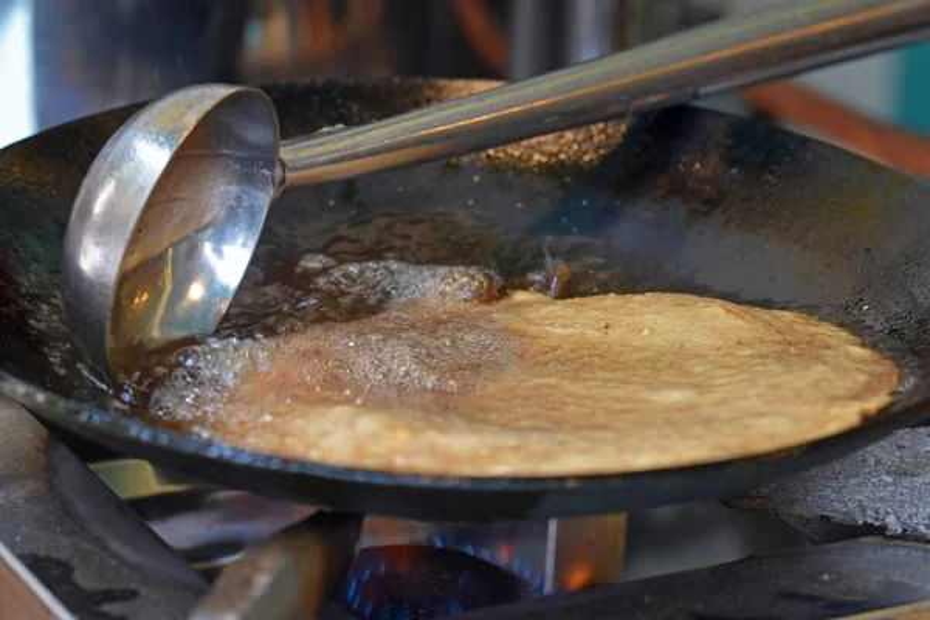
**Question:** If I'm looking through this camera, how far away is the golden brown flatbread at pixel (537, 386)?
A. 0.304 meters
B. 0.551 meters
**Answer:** B

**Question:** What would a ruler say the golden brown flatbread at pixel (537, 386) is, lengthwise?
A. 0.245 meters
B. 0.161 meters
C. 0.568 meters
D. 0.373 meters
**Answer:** A

